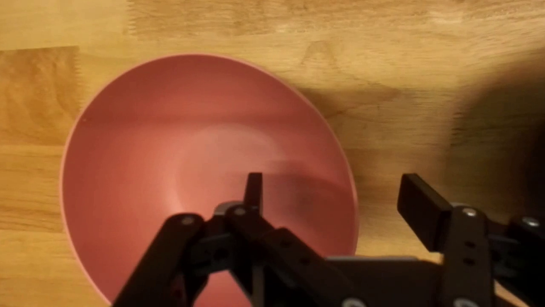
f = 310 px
depth at the surface at (15, 261) - 30 cm
range offset the surface at (220, 200) behind the surface at (497, 51) - 5 cm
distance camera to the red bowl at pixel (205, 166) - 24 cm
sensor-to-surface at (416, 161) distance - 22 cm
